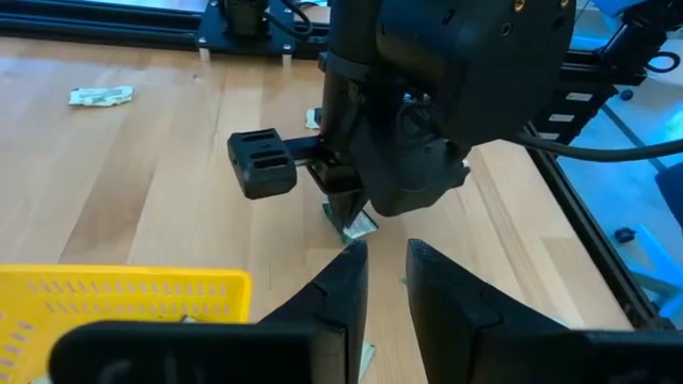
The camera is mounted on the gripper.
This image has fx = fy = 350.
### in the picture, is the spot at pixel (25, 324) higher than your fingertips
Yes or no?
No.

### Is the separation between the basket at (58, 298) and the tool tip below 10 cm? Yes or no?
No.

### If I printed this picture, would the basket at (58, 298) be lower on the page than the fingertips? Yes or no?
Yes.

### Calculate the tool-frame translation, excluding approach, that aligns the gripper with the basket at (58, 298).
Left by 19.3 cm / down by 8.1 cm.

